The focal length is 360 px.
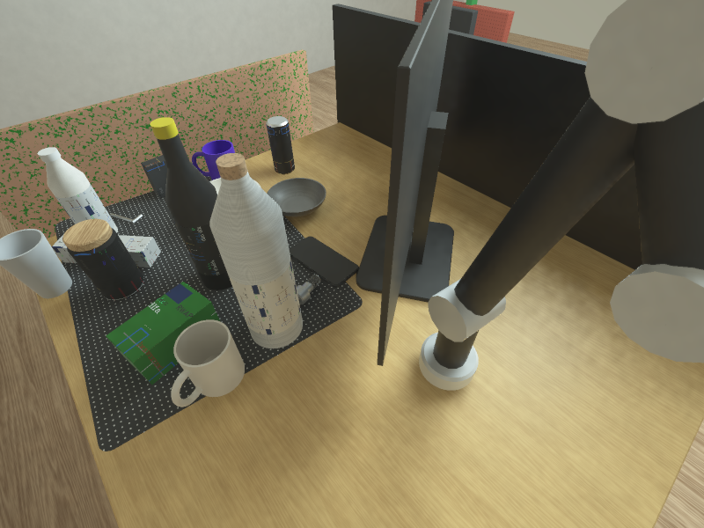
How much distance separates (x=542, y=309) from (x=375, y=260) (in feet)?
1.012

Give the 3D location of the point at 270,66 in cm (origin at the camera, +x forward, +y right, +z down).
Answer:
(109.4, -24.5, -59.4)

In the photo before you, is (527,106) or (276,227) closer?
(276,227)

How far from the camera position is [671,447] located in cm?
47.5

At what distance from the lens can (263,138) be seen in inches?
47.63

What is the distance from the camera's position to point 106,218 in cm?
75.9

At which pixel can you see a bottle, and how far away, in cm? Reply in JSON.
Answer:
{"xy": [191, 205], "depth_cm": 54.1}

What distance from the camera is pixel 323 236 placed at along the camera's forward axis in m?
0.776

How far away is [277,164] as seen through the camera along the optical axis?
0.925 m

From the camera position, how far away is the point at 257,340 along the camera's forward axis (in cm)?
58.0

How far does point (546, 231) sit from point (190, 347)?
479 millimetres

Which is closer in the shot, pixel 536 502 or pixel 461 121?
pixel 536 502

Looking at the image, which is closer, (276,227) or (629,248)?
(276,227)

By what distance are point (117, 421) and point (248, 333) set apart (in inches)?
8.32

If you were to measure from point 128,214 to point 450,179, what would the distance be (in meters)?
0.772

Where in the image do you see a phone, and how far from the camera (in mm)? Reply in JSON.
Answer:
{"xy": [323, 261], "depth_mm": 710}

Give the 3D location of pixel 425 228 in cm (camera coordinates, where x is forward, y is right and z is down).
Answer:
(63.6, 12.8, -6.2)

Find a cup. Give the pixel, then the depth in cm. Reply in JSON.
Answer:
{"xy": [34, 262], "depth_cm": 60.7}

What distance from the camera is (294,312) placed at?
1.833 feet

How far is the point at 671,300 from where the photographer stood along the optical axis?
0.220 meters
